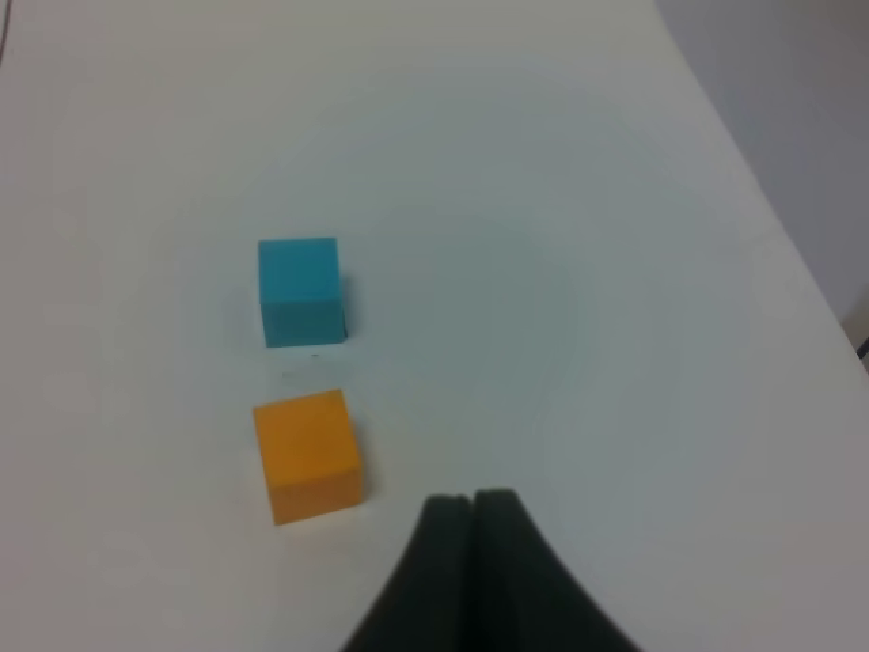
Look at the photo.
**Question:** Lateral shift needed to align the end effector with the small plain orange cube at pixel 312,462? Roughly is fine.
**Answer:** The side-to-side move that centers the gripper on the small plain orange cube at pixel 312,462 is 49 mm left.

**Question:** Lateral shift needed to align the end effector with the blue cube at pixel 300,277? Roughly is fine.
**Answer:** The side-to-side move that centers the gripper on the blue cube at pixel 300,277 is 63 mm left.

**Question:** how far forward must the claw go to be level with the blue cube at pixel 300,277
Roughly is fine.
**Answer:** For the fingertips to be even with the blue cube at pixel 300,277, the arm must advance 298 mm.

**Question:** Please estimate how far the small plain orange cube at pixel 312,462 lies ahead of the gripper tips along its pointing axis. Roughly is fine.
**Answer:** The gripper's remaining advance to be level with the small plain orange cube at pixel 312,462 is 205 mm.

